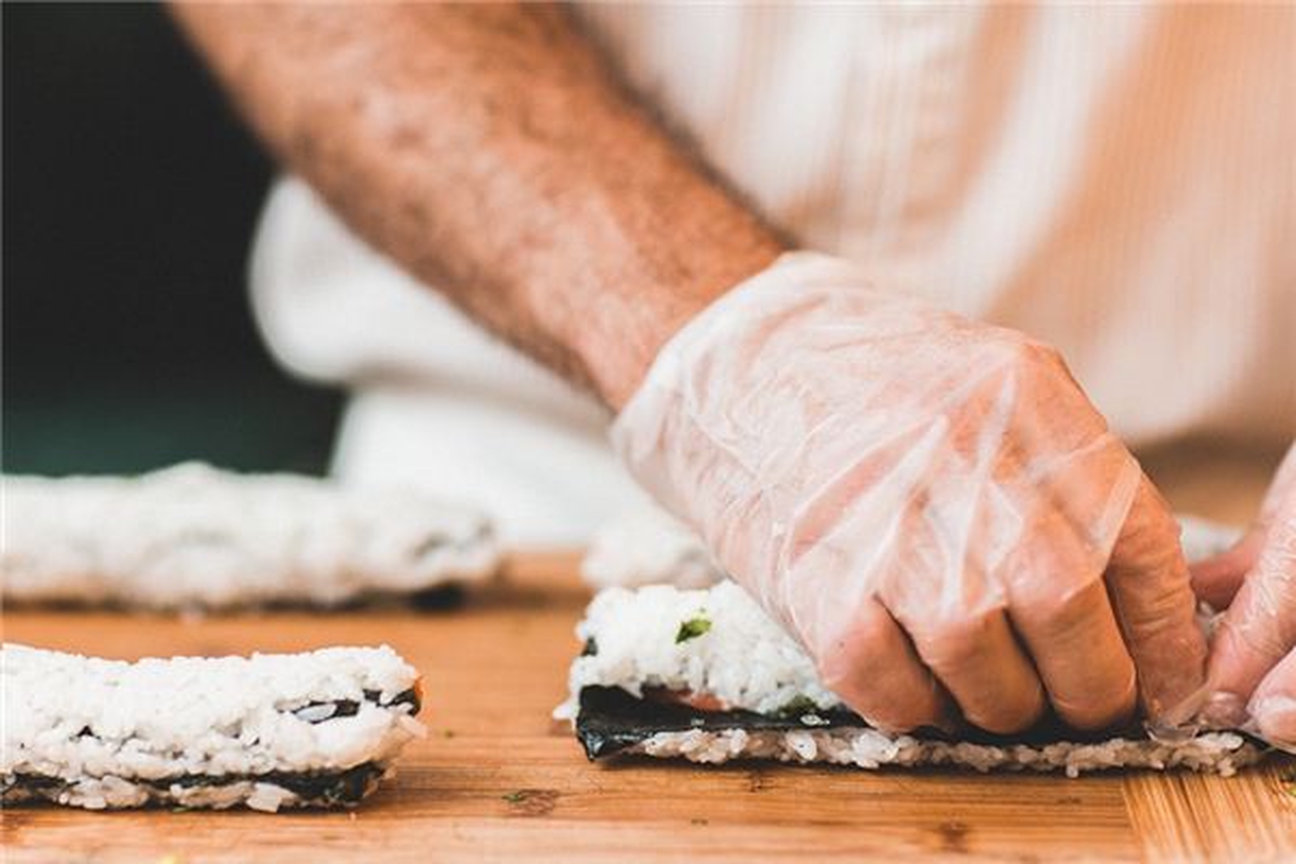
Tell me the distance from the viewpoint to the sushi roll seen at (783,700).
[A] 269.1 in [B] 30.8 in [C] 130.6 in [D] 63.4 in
B

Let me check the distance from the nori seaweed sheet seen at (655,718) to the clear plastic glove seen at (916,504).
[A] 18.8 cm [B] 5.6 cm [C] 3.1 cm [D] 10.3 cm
D

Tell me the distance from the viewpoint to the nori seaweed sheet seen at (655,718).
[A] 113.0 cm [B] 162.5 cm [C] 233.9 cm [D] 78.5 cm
D

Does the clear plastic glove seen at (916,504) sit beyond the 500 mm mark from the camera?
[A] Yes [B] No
A

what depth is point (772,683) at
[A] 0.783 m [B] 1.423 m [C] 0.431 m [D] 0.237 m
A

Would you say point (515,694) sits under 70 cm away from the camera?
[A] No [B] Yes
A

